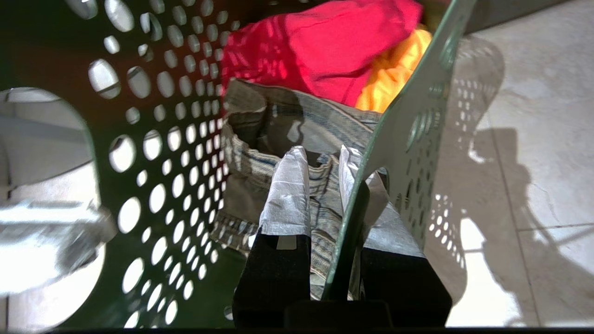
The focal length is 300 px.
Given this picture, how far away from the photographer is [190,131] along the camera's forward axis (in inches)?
8.19

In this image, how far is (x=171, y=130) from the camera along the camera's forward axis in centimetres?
18.7

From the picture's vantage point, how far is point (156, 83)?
0.18 meters

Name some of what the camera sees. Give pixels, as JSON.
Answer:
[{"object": "clothes", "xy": [325, 51]}, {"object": "tiled floor", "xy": [534, 138]}]

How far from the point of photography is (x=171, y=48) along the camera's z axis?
0.19 m
